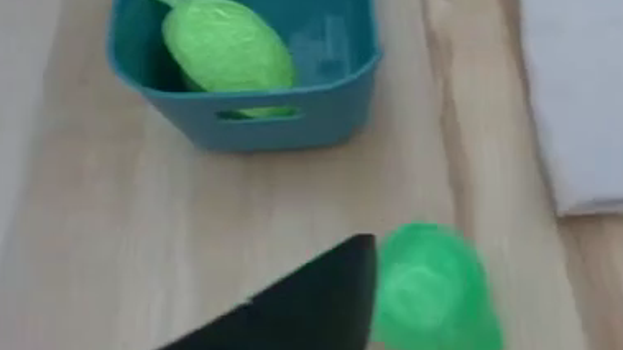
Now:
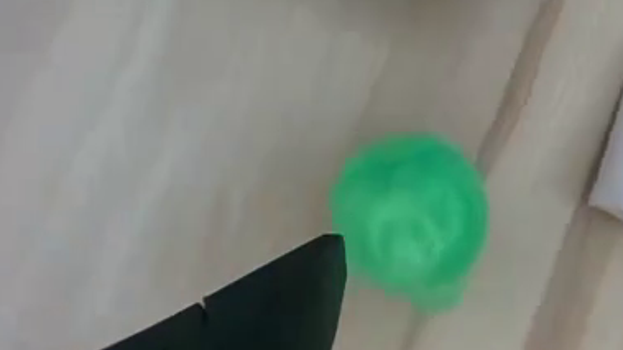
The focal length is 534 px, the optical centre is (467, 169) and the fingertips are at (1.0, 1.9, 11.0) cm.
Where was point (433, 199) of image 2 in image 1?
[422, 255]
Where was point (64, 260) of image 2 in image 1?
out of view
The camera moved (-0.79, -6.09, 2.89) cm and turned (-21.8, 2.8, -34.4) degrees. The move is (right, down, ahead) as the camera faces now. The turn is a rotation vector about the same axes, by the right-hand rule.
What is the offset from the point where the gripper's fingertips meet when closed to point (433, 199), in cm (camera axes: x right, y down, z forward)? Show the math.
Match in image 1: (422, 255)
Lens distortion: small
Without the rotation = (422, 255) rotated by (21.8, -2.8, 34.4) degrees = (415, 11)
Parallax in y = 11 - 199 = -188 px
Pixels from centre = 11 - 169 = -158 px
Depth = (focal length · move down - pixels from centre · move ahead) / parallax = (534 · (-6.09) - (-158) · 2.89) / (-188) = (-3252.06 - (-456.62)) / (-188) = -2795.44 / (-188) = 14.9 cm
Right of the camera = (x - centre x) · depth / focal length = (433 - 467) · 14.9 / 534 = -0.9 cm
Down from the camera = (y - centre y) · depth / focal length = (199 - 169) · 14.9 / 534 = 0.8 cm
From the fingertips = (right, down, depth) - fingertips = (-0.9, 0.8, 14.9) - (1.0, 1.9, 11.0) = (-1.9, -1.1, 3.9) cm
Between the fingers? no
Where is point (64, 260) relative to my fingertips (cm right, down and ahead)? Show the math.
Match in image 1: out of view, so can't triangulate
Depth by eye ≈ 15.6 cm
Right of the camera = (x - centre x) · depth / focal length = (64 - 467) · 15.6 / 534 = -11.8 cm
Down from the camera = (y - centre y) · depth / focal length = (260 - 169) · 15.6 / 534 = 2.7 cm
From the fingertips = (right, down, depth) - fingertips = (-11.8, 2.7, 15.6) - (1.0, 1.9, 11.0) = (-12.8, 0.8, 4.6) cm
Between the fingers? no
